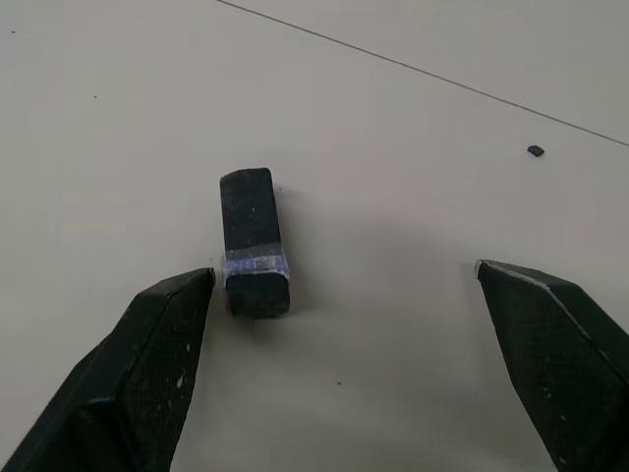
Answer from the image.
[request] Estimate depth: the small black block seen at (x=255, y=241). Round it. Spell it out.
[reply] Nine centimetres
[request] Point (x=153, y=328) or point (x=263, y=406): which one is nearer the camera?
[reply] Point (x=153, y=328)
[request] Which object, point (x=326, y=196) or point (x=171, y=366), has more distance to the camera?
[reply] Point (x=326, y=196)
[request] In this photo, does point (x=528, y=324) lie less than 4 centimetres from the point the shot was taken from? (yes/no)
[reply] No
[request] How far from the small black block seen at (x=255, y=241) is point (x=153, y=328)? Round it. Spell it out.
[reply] Three centimetres
